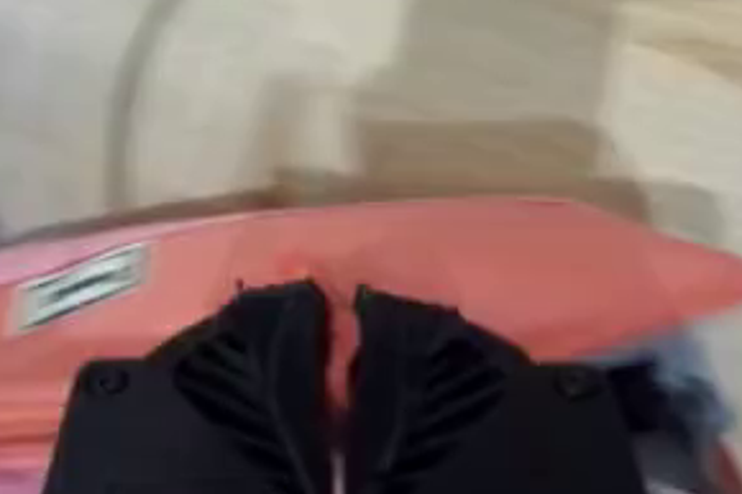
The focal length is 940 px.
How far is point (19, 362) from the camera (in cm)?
23.7
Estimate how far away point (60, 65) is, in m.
0.281
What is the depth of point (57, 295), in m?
0.250
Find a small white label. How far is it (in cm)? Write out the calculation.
Position in the image: (106, 277)
Endpoints: (12, 311), (143, 260)
Size in pixels = √((143 - 12)² + (311 - 260)²) = 141 px
True size ≈ 3.8 cm
Depth = focal length × true size / size in pixels = 940 × 3.8 / 141 = 25.3 cm
